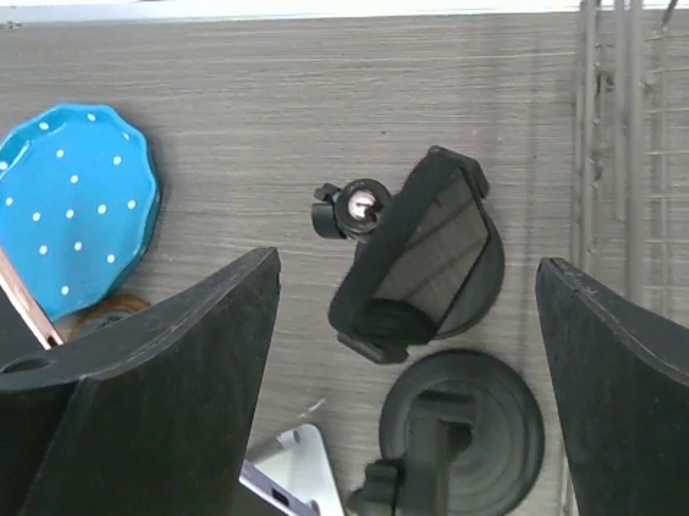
- Is the phone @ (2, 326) located left or right of the gripper in the camera view?
[A] right [B] left
- [B]
- Using the phone as the baseline, is the black stand @ (460, 427) farther from the camera or closer to it?
[A] closer [B] farther
- [A]
- To line the gripper up with the black stand @ (460, 427) along the image's horizontal axis, should it move left or right?
[A] right [B] left
- [A]
